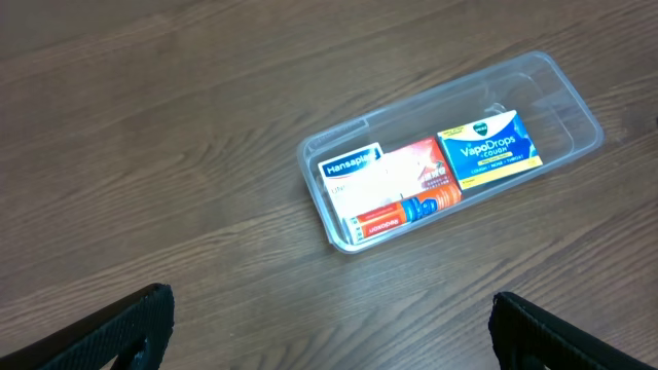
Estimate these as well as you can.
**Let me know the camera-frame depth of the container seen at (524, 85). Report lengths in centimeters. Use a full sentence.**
The container seen at (524, 85) sits 45.5 centimeters from the camera.

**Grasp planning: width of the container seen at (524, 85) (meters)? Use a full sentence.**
Edge to edge, the container seen at (524, 85) spans 0.146 meters.

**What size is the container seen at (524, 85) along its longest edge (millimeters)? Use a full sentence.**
The maximum extent of the container seen at (524, 85) is roughly 320 millimeters.

